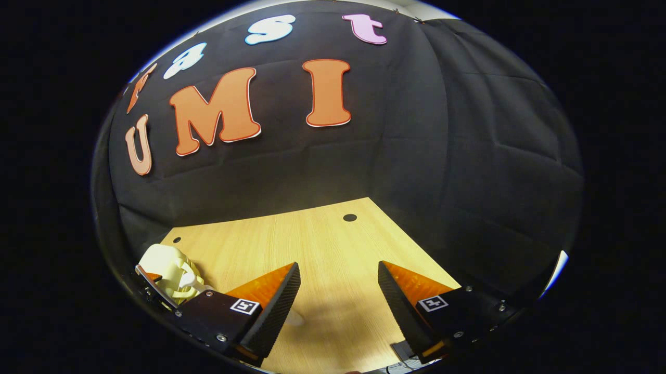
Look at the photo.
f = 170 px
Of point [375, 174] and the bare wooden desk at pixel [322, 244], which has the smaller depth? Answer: The bare wooden desk at pixel [322, 244] is closer.
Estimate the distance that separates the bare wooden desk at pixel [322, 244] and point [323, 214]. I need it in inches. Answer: The distance is about 7.8 in.
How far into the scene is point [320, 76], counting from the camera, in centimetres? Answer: Point [320, 76] sits about 44.0 cm away.
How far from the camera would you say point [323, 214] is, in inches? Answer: 27.4 in.
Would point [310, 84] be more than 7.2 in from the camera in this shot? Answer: Yes.
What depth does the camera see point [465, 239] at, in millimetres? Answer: 544 mm, roughly.
